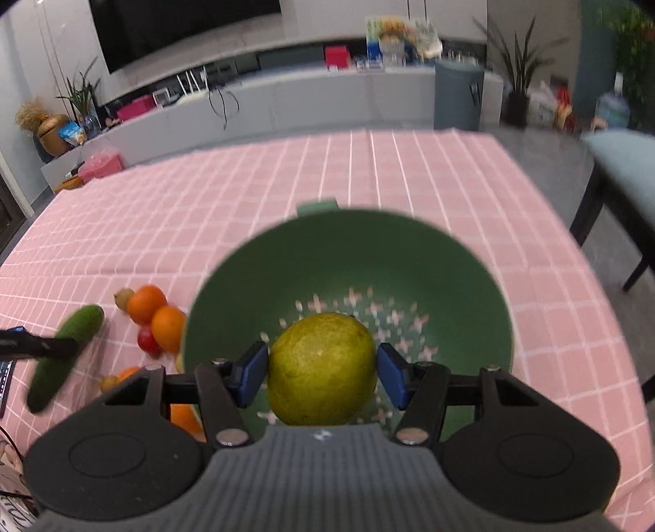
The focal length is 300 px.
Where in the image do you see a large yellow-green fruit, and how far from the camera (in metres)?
(324, 360), 0.119 metres

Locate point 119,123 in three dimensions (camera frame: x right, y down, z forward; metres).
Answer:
(-1.552, -1.147, 1.753)

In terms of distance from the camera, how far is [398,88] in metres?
1.429

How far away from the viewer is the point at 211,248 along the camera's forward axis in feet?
1.182

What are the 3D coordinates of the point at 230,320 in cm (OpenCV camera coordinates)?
(-6.8, 3.5, 22.0)

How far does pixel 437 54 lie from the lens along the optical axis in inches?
54.09

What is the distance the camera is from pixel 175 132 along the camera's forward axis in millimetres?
1689

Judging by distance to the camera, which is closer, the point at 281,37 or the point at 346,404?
the point at 346,404

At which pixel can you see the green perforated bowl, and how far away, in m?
(450, 278), 0.216 m

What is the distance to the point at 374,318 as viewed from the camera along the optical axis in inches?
10.41

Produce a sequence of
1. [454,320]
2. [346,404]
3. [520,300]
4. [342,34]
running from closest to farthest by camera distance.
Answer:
[346,404] → [454,320] → [520,300] → [342,34]

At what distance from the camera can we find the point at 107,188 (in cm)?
57.9

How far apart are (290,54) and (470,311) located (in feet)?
6.624

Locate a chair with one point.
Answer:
[614, 172]

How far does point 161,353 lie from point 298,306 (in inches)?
5.75

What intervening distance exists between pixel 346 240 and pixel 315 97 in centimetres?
158.8

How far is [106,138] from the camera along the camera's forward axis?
66.64 inches

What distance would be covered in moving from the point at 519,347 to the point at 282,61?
6.741 ft

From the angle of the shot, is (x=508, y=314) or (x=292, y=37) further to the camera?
(x=292, y=37)

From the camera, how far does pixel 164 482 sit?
0.134 ft
